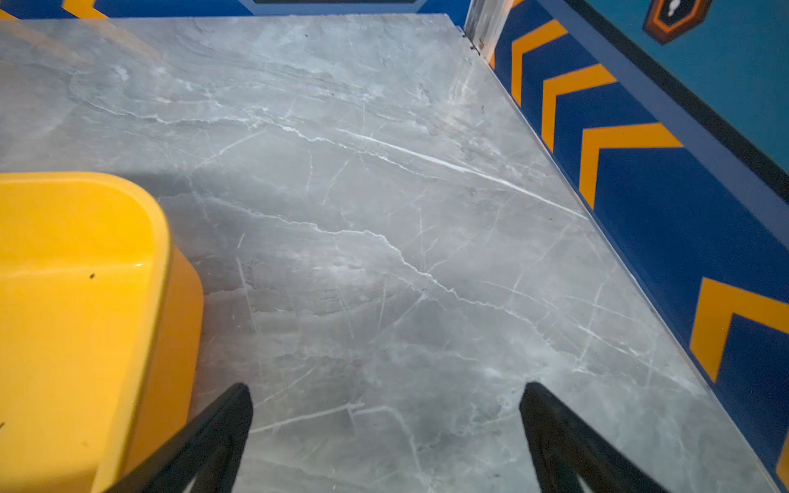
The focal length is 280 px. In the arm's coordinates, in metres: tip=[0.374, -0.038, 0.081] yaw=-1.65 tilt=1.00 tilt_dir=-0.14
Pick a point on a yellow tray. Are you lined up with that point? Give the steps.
Yellow tray: at (102, 290)
Going straight down, the gripper lands at: (370, 403)
Gap right in the picture ≈ -0.161 m
Gap up in the picture ≈ 0.056 m
Picture right, in the arm's axes = (cos(yaw), sin(yaw)) = (cos(-1.65), sin(-1.65)) = (-0.079, -0.997)
Picture up, in the arm's axes = (-sin(yaw), cos(yaw)) = (0.997, -0.079)
Move = gap right × picture right + gap up × picture up = -0.161 × (-0.079, -0.997) + 0.056 × (0.997, -0.079) = (0.069, 0.156) m
Target = tip + move = (0.374, -0.038) + (0.069, 0.156) = (0.443, 0.118) m
Distance to move = √(0.069² + 0.156²) = 0.171 m
Lined up (within 0.02 m)? 0.171 ≥ 0.02, so no
